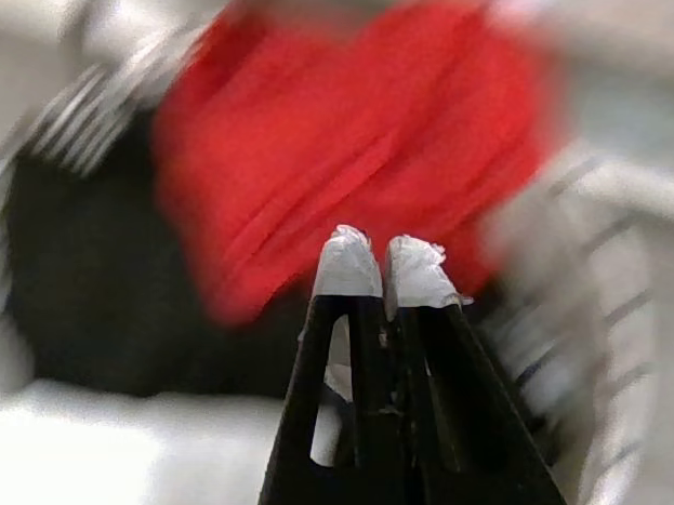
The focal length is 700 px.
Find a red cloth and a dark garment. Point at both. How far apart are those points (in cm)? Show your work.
Red cloth: pixel (371, 131), depth ≈ 35.7 cm
Dark garment: pixel (121, 334), depth ≈ 37.2 cm
Offset across the image ≈ 16.8 cm
Depth offset = 37.2 − 35.7 = 1.5 cm
Straight-line distance = √(offset across the image² + depth offset²) = √(16.8² + 1.5²) = 16.9 cm
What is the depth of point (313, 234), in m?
0.35
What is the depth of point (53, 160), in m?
0.41
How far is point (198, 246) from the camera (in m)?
0.37
